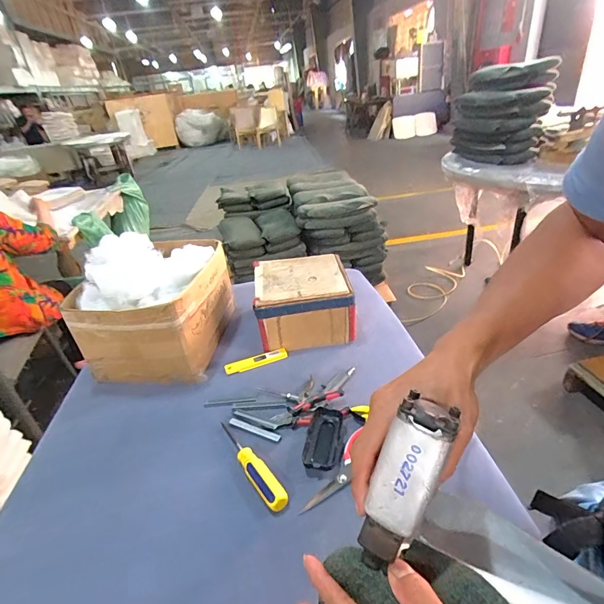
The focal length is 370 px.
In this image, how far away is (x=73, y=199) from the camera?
97.24 inches

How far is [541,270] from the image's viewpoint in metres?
0.35

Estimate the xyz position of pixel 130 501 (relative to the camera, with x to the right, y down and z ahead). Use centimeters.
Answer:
(-27.0, 31.4, 58.7)

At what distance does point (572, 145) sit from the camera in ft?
5.73

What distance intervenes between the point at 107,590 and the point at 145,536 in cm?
7.0

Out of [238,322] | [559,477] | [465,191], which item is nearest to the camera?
[238,322]

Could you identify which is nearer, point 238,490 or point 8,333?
point 238,490

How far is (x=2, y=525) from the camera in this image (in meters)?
0.58

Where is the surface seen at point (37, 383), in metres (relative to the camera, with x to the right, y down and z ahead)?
(-1.469, 0.455, 2.071)

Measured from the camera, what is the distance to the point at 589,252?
35.2cm

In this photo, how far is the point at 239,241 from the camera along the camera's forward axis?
223.9 cm

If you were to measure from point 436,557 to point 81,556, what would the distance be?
51.2cm

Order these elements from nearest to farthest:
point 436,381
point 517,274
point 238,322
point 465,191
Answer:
1. point 436,381
2. point 517,274
3. point 238,322
4. point 465,191

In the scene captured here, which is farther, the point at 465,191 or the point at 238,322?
the point at 465,191

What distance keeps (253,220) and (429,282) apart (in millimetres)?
1243

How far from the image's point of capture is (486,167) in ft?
6.14

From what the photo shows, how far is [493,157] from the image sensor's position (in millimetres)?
1890

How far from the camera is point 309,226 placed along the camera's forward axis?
2061 millimetres

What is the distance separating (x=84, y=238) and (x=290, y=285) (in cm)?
170.9

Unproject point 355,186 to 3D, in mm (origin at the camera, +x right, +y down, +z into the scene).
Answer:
(333, -725, 2337)

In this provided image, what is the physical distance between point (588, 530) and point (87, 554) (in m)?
0.62

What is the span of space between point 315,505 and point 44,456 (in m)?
0.52

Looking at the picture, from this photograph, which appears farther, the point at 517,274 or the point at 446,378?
the point at 517,274
